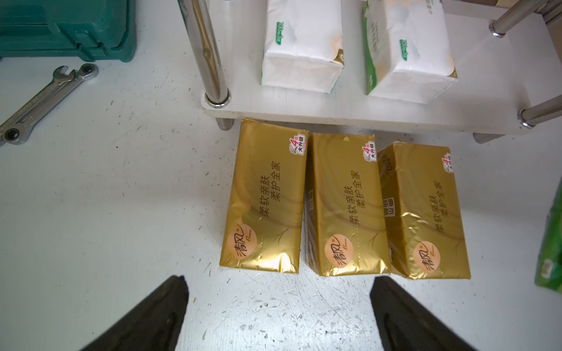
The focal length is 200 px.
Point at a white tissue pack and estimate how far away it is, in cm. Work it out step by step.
Location: (303, 51)
Edge pixels: (264, 46), (342, 46)
Size in pixels = 342 - 264 = 78 px
Physical size ~ 8.5 cm
Distance from the camera = focal length * physical size / size in pixels = 200 * 8.5 / 78 = 21.8 cm
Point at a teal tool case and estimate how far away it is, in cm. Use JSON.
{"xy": [86, 29], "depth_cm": 25.1}
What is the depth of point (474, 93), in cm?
29.6
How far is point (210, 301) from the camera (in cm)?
24.5
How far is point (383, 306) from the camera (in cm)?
8.7
